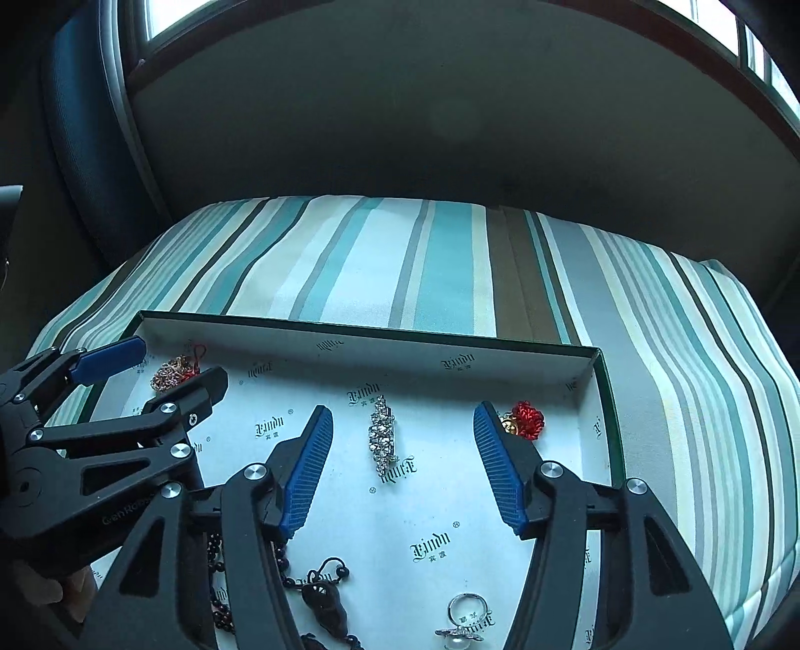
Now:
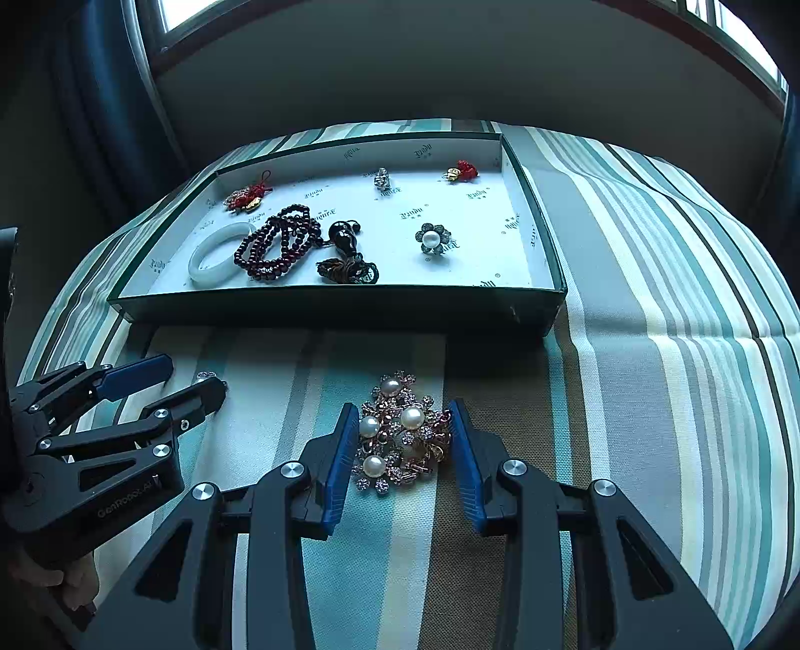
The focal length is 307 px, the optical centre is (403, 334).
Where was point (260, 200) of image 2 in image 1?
hidden
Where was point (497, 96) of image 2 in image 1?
[535, 156]
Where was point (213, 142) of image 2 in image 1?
[190, 179]
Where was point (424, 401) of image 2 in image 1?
out of view
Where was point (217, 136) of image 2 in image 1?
[194, 173]
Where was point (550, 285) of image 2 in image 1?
out of view
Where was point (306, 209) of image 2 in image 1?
hidden
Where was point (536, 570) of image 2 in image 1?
on the gripper
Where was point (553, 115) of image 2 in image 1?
[598, 185]
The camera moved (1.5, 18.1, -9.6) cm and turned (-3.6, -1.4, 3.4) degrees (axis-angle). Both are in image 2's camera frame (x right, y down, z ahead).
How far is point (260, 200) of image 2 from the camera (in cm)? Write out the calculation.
Same point in image 1: hidden, so can't triangulate
Estimated depth ≈ 26.5 cm
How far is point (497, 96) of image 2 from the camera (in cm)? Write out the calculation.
Same point in image 1: (535, 156)
Lens distortion: too large to triangulate
Estimated depth ≈ 52.5 cm
